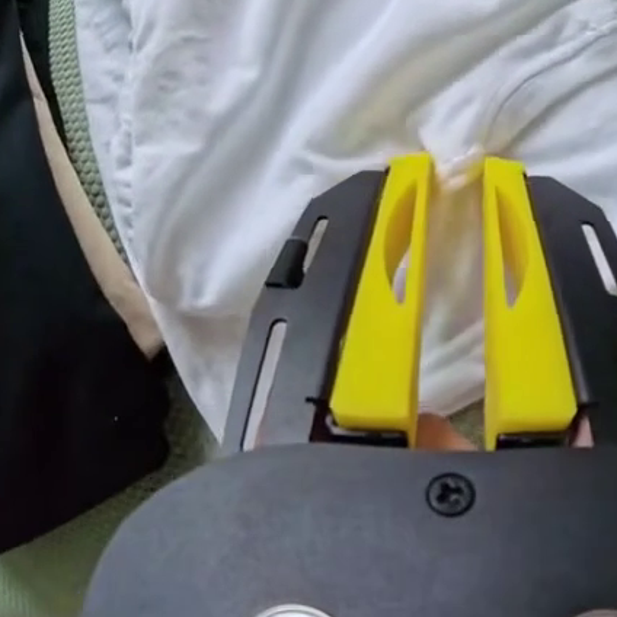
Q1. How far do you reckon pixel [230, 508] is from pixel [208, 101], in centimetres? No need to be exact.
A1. 20 cm

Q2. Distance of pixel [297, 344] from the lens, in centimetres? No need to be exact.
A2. 8 cm

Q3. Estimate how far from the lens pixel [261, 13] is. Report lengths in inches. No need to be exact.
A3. 7 in

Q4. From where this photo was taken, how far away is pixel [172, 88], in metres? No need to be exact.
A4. 0.20 m

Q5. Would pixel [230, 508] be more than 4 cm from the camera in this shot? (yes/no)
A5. yes

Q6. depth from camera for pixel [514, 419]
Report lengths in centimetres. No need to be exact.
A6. 6 cm

